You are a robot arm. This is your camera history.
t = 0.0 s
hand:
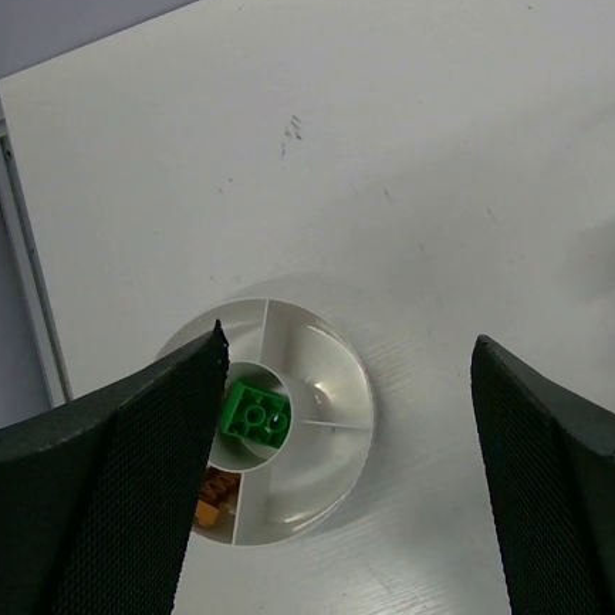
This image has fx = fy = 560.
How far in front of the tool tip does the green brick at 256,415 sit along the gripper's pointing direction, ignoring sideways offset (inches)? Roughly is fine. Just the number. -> 3
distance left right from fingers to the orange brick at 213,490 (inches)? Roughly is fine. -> 4 left
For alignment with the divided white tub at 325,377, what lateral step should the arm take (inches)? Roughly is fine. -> 1 left
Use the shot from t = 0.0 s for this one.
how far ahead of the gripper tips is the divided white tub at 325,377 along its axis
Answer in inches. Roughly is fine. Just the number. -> 5
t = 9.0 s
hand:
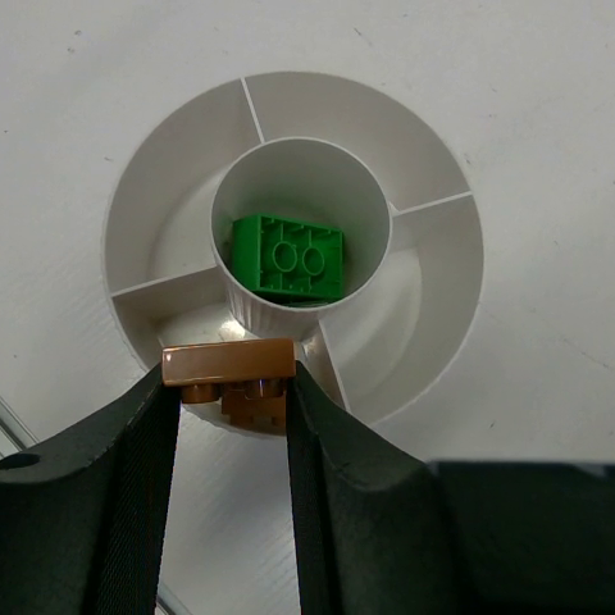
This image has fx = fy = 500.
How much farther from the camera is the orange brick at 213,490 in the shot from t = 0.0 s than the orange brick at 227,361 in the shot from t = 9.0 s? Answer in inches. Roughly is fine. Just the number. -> 9
